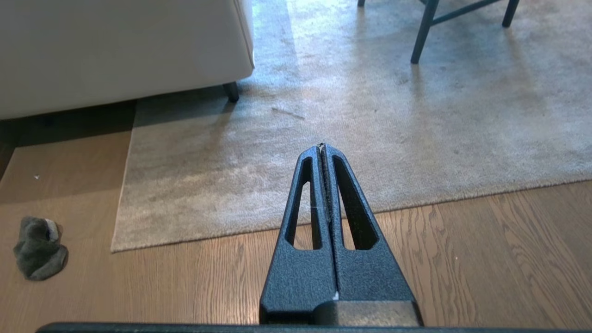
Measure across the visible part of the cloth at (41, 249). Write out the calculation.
Real size ≈ 15.5 cm
Edge pixels: (36, 281), (46, 219)
Size in the image = √((46 - 36)² + (281 - 219)²) = 63 px
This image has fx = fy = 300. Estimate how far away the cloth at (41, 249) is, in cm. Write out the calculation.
Distance from the camera = focal length × real size / size in the image = 300 × 15.5 / 63 = 73.8 cm
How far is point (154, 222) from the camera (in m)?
0.797
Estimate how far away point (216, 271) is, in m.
0.731
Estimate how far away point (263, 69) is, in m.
1.042
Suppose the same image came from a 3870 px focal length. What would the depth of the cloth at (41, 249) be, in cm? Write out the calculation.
Distance from the camera = focal length × real size / size in the image = 3870 × 15.5 / 63 = 952.1 cm
